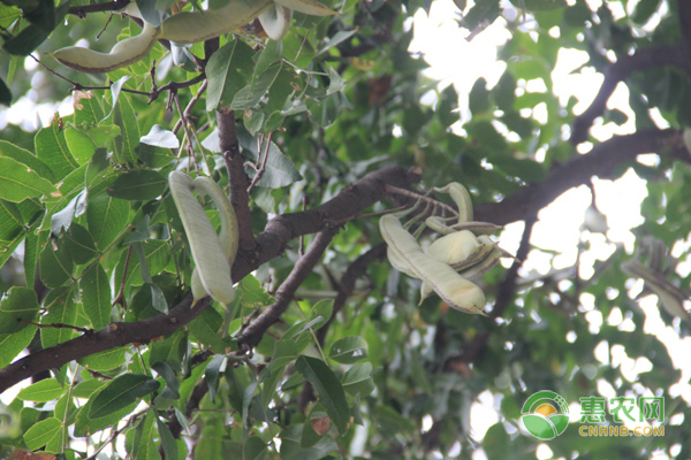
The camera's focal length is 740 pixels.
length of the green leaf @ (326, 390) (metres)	0.072
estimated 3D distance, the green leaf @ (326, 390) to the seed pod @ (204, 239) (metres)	0.180
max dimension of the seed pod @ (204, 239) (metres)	0.098
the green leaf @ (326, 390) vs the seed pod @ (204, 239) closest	seed pod
